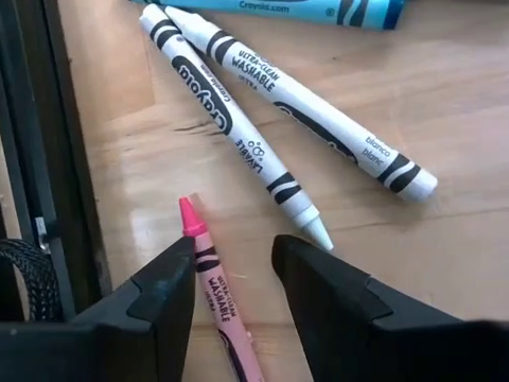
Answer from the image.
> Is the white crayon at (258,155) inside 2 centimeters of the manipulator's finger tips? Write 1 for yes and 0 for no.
0
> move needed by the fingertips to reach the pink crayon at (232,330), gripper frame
left by 0 centimeters, down by 3 centimeters, back by 0 centimeters
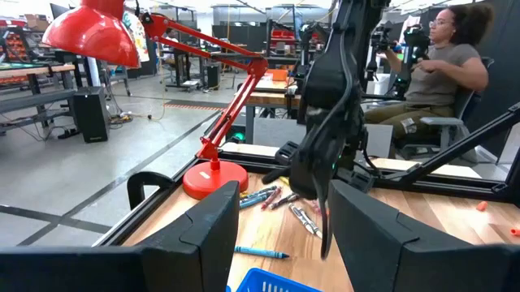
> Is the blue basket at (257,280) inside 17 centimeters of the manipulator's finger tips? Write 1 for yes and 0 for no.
0
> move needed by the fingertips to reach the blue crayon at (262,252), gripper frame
left by 1 centimeter, down by 24 centimeters, forward by 23 centimeters
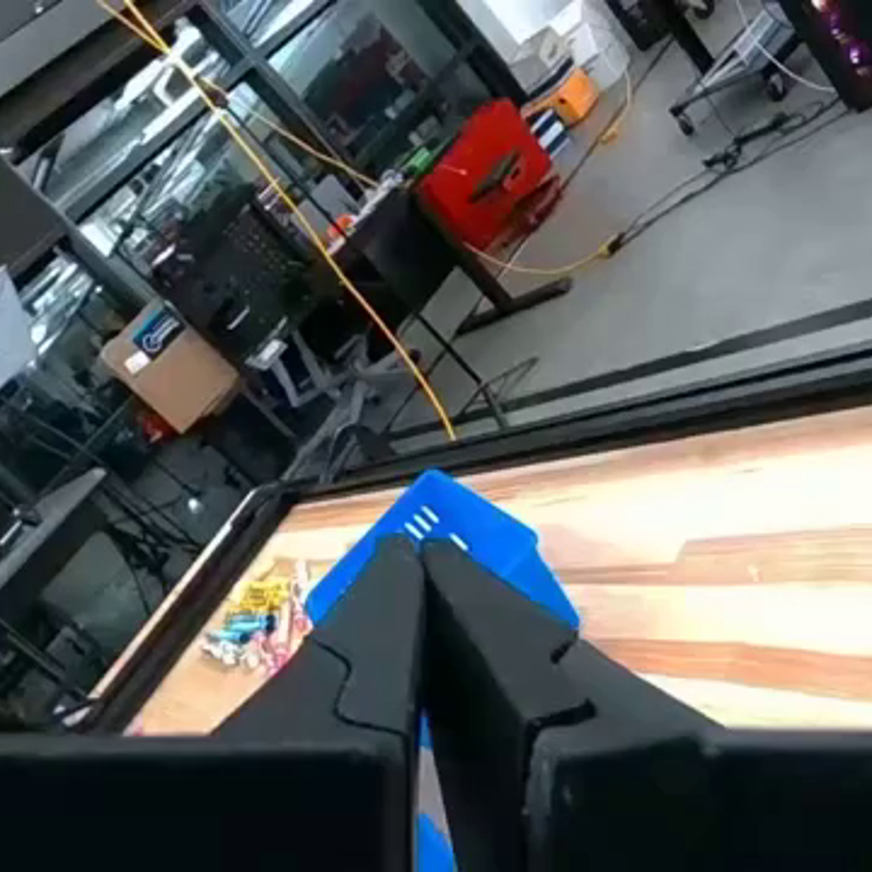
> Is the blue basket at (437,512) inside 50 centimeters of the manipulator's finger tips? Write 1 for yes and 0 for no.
1
